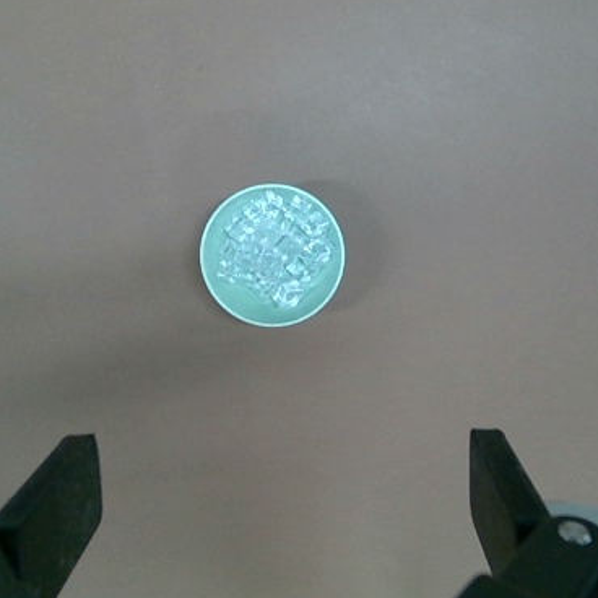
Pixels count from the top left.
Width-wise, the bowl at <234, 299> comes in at 13.5 centimetres.
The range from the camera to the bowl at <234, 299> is 60.5 centimetres.
